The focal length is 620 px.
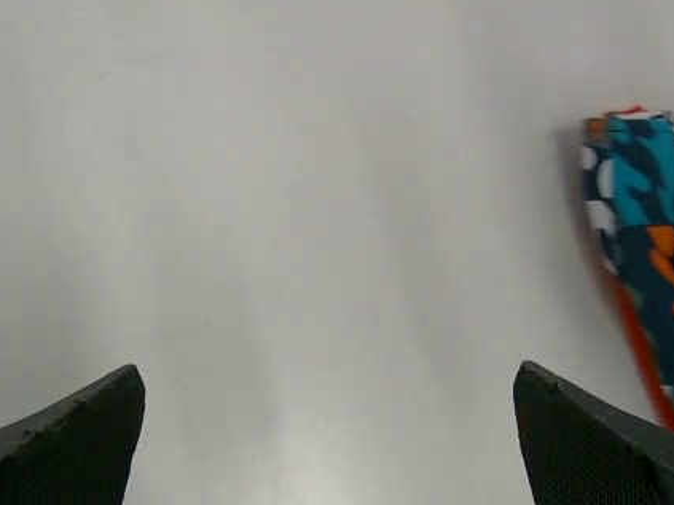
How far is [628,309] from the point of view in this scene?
0.425m

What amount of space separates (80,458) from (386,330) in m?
0.244

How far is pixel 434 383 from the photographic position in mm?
344

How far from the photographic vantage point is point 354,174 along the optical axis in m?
0.369

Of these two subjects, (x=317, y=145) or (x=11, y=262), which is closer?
(x=11, y=262)

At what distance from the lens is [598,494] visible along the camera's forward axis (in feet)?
0.330

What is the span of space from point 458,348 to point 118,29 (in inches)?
10.08

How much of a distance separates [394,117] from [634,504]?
1.085 ft

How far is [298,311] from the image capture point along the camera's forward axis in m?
0.325

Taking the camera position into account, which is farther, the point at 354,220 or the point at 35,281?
the point at 354,220

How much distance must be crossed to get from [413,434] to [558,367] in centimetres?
11.7

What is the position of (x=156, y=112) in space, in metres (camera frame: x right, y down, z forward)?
(-0.094, -0.073, 0.328)

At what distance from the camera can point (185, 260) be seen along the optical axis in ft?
1.010

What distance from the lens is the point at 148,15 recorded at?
345mm

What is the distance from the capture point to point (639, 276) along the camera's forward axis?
1.291ft

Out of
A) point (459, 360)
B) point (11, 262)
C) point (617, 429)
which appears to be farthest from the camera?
point (459, 360)

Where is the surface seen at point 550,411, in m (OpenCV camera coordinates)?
(0.044, 0.033, 0.124)

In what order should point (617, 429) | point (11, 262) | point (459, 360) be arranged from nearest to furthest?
point (617, 429)
point (11, 262)
point (459, 360)

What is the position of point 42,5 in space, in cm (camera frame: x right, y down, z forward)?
(-15.0, -12.5, 32.1)

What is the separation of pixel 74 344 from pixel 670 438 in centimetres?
24.7

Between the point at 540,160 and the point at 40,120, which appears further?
the point at 540,160

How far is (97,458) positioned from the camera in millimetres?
118

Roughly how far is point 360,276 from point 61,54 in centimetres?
19.2
